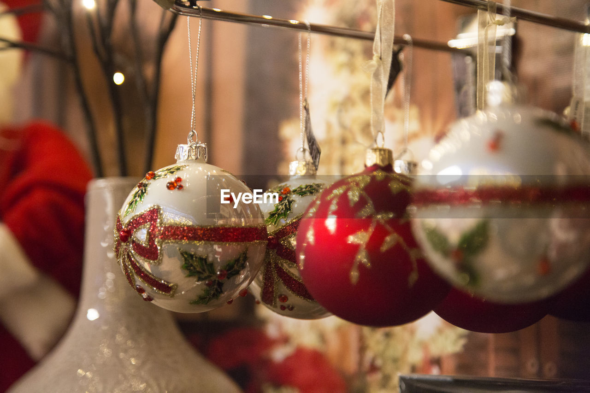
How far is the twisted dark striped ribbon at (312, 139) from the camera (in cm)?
54.2
